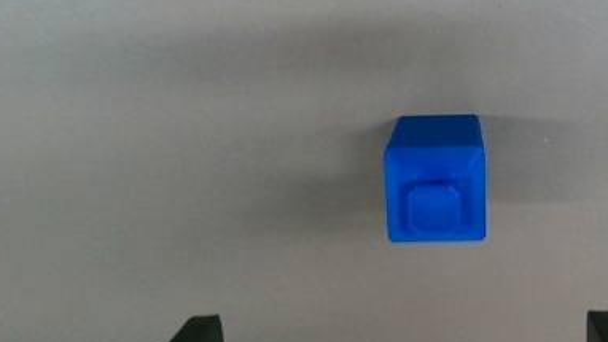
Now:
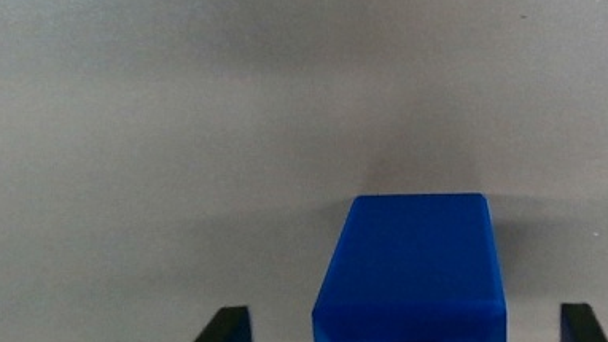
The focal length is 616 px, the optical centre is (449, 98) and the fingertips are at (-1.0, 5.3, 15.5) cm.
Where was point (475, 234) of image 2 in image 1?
[470, 128]
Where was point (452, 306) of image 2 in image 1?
[457, 149]
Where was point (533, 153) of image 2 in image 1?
[510, 91]
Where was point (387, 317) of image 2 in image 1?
[423, 152]
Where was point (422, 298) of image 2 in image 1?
[441, 146]
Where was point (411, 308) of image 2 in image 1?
[435, 149]
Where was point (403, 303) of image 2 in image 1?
[431, 147]
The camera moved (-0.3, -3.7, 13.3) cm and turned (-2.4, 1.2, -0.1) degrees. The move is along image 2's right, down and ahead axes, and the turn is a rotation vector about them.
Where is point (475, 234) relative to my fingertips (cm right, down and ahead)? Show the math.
In image 1: (470, 128)
Lens distortion: small
Corrected for the turn = (470, 128) rotated by (2.4, -1.2, 0.1) degrees = (457, 102)
Disparity in y = 102 − 234 = -132 px
Pixels from centre = 102 − 98 = 4 px
Depth = (focal length × move down − pixels from centre × move ahead) / disparity = (616 × (-3.7) − 4 × 13.3) / (-132) = (-2279.2 − 53.2) / (-132) = -2332.4 / (-132) = 17.7 cm
Right of the camera = (x − centre x) × depth / focal length = (475 − 449) × 17.7 / 616 = 0.7 cm
Down from the camera = (y − centre y) × depth / focal length = (234 − 98) × 17.7 / 616 = 3.9 cm
Offset = (right, down, depth) − fingertips = (0.7, 3.9, 17.7) − (-1.0, 5.3, 15.5) = (1.7, -1.4, 2.2) cm
Would closing now pinch that exact spot? no
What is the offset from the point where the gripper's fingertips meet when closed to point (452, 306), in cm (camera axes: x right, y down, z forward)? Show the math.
In image 1: (457, 149)
Lens distortion: small
Corrected for the turn = (457, 149) rotated by (2.4, -1.2, 0.1) degrees = (444, 123)
Disparity in y = 123 − 306 = -183 px
Pixels from centre = 123 − 98 = 25 px
Depth = (focal length × move down − pixels from centre × move ahead) / disparity = (616 × (-3.7) − 25 × 13.3) / (-183) = (-2279.2 − 332.5) / (-183) = -2611.7 / (-183) = 14.3 cm
Right of the camera = (x − centre x) × depth / focal length = (452 − 449) × 14.3 / 616 = 0.1 cm
Down from the camera = (y − centre y) × depth / focal length = (306 − 98) × 14.3 / 616 = 4.8 cm
Offset = (right, down, depth) − fingertips = (0.1, 4.8, 14.3) − (-1.0, 5.3, 15.5) = (1.1, -0.5, -1.2) cm
Would closing now pinch that exact spot? yes
